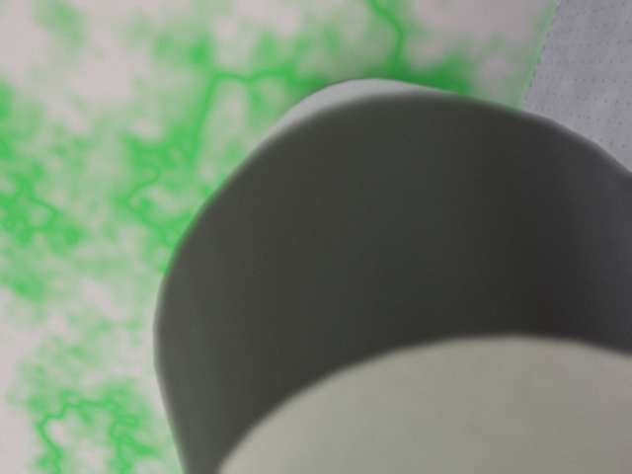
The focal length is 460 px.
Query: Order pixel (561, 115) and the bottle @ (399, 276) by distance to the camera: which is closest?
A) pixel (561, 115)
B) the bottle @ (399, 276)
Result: B) the bottle @ (399, 276)
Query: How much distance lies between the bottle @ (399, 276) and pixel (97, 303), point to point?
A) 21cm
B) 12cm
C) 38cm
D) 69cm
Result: B) 12cm
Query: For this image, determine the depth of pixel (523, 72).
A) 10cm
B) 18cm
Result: A) 10cm
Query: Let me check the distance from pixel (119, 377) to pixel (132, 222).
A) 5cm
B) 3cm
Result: A) 5cm
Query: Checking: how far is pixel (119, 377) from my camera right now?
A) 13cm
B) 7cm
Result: A) 13cm
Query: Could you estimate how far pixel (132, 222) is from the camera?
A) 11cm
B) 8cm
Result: A) 11cm
